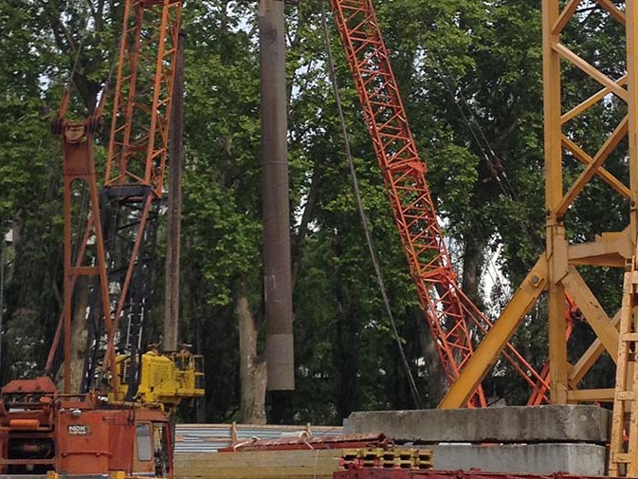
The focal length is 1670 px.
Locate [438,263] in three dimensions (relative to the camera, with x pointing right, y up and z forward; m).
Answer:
(3.04, -0.60, 42.60)

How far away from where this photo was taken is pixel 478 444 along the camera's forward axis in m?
17.5

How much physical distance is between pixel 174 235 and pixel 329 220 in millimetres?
8027

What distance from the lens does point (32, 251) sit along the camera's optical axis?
149ft

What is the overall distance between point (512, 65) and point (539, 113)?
1.57 m

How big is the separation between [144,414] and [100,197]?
1578 cm

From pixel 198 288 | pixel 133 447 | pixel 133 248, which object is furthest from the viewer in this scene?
pixel 198 288

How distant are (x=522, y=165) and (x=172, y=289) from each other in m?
13.5

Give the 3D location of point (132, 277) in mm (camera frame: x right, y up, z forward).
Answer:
(-4248, -857, 38295)

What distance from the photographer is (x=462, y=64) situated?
4438 centimetres

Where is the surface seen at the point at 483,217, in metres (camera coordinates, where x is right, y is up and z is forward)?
(4.51, 0.59, 45.69)

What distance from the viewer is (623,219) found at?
4573cm

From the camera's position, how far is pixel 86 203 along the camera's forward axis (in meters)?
36.6

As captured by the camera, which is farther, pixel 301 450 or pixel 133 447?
pixel 133 447

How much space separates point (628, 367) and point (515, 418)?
1.44 metres

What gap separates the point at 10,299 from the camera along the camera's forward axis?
45699 millimetres

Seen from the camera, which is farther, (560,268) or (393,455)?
(560,268)

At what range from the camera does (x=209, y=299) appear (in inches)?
1686

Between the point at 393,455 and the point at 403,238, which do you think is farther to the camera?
the point at 403,238

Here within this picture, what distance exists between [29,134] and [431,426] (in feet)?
88.0

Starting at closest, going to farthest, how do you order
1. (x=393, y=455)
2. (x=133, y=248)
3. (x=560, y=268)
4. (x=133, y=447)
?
(x=393, y=455)
(x=560, y=268)
(x=133, y=447)
(x=133, y=248)

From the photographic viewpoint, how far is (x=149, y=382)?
104 ft

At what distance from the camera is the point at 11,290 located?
150 ft
